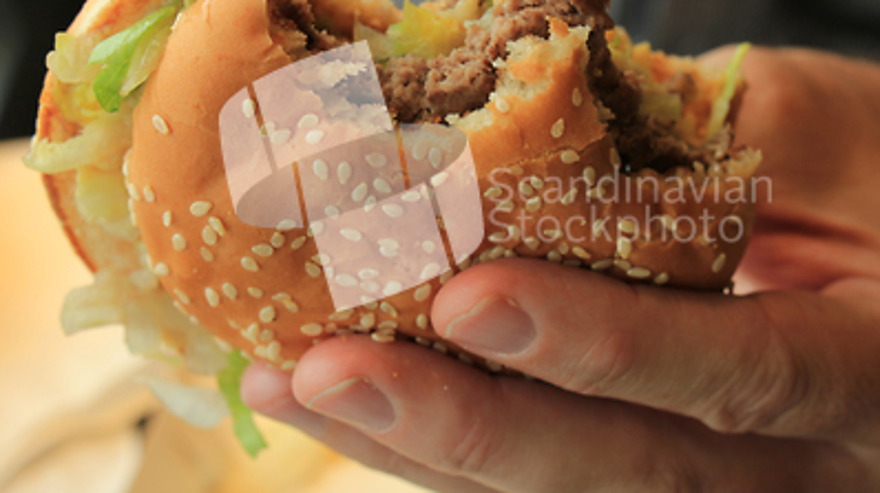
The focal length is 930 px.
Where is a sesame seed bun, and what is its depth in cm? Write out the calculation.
Location: (284, 259)
Opposite edges: (45, 120), (748, 213)
Apparent span = √((748 − 45)² + (213 − 120)²) = 709 px
Real span ≈ 10.7 cm
Distance = focal length × real span / apparent span = 930 × 10.7 / 709 = 14.0 cm
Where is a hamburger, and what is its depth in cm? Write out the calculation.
Location: (363, 144)
Opposite edges: (32, 144), (755, 151)
Apparent span = √((755 − 32)² + (151 − 144)²) = 723 px
Real span ≈ 11.0 cm
Distance = focal length × real span / apparent span = 930 × 11.0 / 723 = 14.1 cm
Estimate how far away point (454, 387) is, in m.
0.16
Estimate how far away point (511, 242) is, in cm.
14.5
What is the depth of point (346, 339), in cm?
15.6
